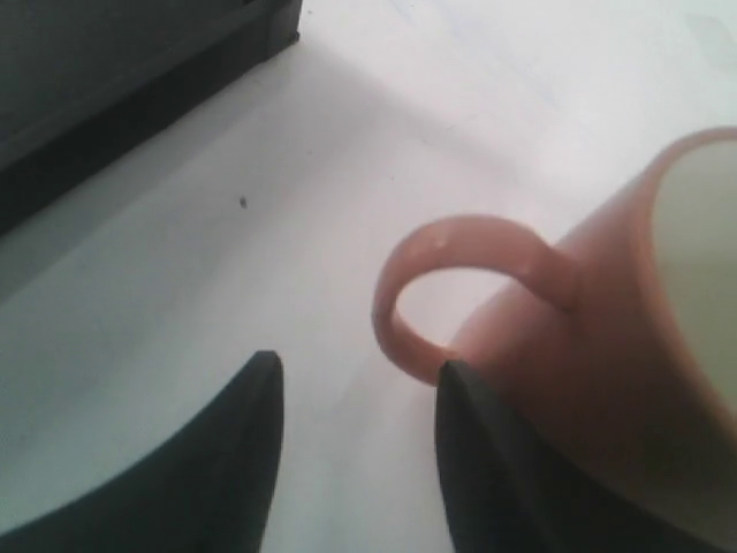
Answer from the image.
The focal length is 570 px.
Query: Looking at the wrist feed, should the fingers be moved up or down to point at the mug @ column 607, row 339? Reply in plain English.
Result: As shown by the wrist cam, the gripper reaches the mug @ column 607, row 339 in aim by moving up.
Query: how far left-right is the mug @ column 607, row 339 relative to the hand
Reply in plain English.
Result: To be in line with the mug @ column 607, row 339, the fingertips should slide 3.8 centimetres to the right.
